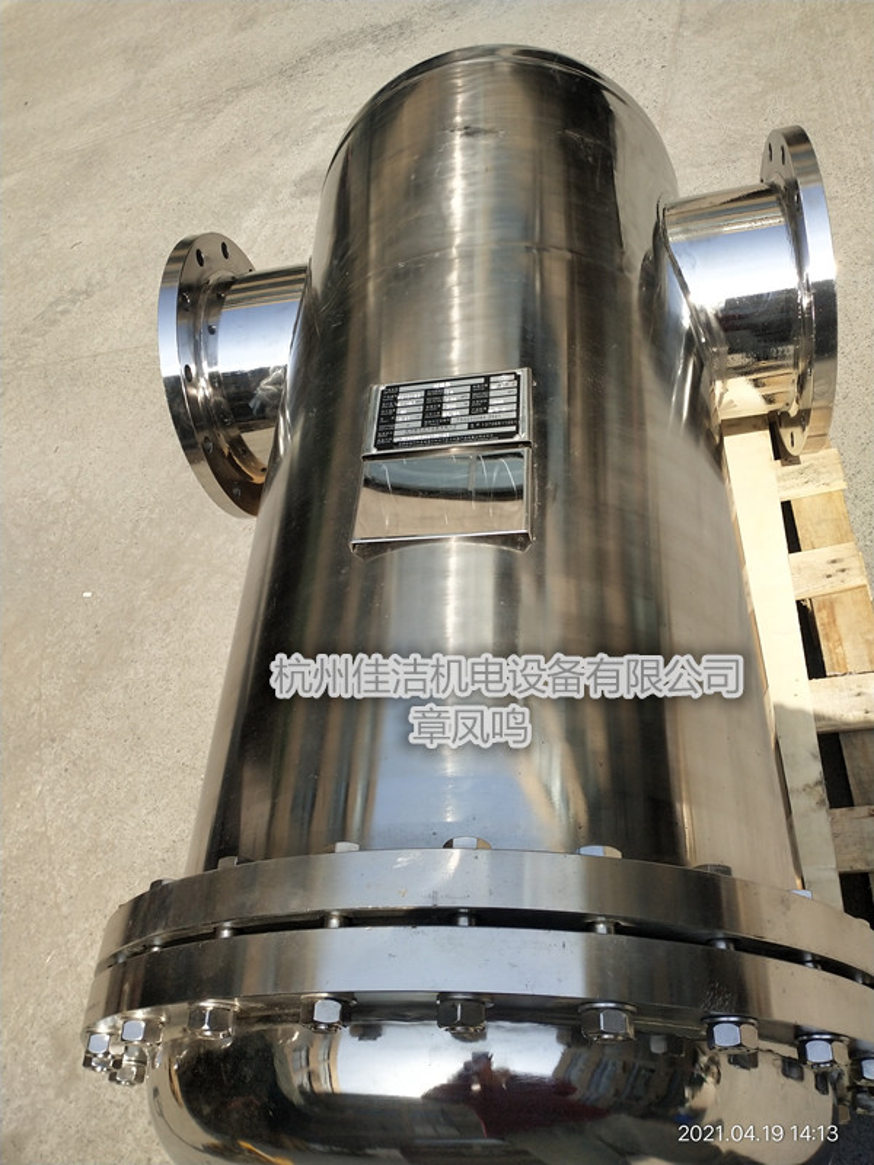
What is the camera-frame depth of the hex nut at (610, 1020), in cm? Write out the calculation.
Edge pixels: (580, 1022), (634, 1022)
True size parallel to the image plane ~ 3.5 cm
Size in pixels = 634 - 580 = 54 px
Focal length ~ 1010 px
Depth = focal length * true size / size in pixels = 1010 * 3.5 / 54 = 65.5 cm
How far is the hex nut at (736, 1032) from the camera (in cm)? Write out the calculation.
Edge pixels: (707, 1034), (758, 1034)
True size parallel to the image plane ~ 3.4 cm
Size in pixels = 758 - 707 = 51 px
Depth = focal length * true size / size in pixels = 1010 * 3.4 / 51 = 67.3 cm
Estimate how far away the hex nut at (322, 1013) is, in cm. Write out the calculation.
Edge pixels: (300, 1013), (347, 1013)
True size parallel to the image plane ~ 3.1 cm
Size in pixels = 347 - 300 = 47 px
Depth = focal length * true size / size in pixels = 1010 * 3.1 / 47 = 66.6 cm
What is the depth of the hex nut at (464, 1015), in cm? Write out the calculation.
Edge pixels: (436, 1017), (486, 1017)
True size parallel to the image plane ~ 3.2 cm
Size in pixels = 486 - 436 = 50 px
Depth = focal length * true size / size in pixels = 1010 * 3.2 / 50 = 64.6 cm
